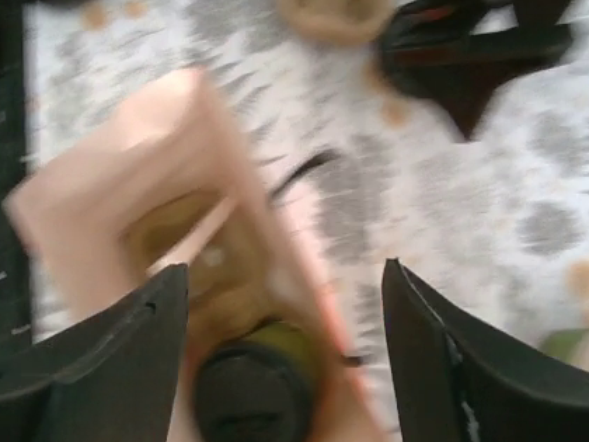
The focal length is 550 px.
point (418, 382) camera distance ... 11cm
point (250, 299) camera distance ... 48cm
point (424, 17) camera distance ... 30cm
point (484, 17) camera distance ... 28cm
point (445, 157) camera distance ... 55cm
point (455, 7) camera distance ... 29cm
